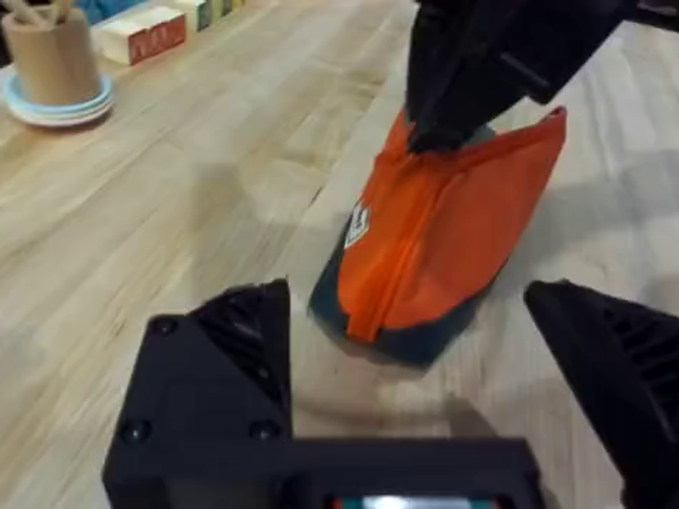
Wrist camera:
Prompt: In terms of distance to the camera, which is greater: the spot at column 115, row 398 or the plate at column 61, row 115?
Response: the plate at column 61, row 115

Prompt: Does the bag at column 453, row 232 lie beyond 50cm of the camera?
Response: no

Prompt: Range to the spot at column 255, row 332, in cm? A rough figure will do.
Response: around 13cm

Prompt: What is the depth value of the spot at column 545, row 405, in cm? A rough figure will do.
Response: around 28cm

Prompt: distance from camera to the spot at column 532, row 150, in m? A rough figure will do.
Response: around 0.29m

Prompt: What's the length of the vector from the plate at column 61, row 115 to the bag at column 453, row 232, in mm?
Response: around 302mm

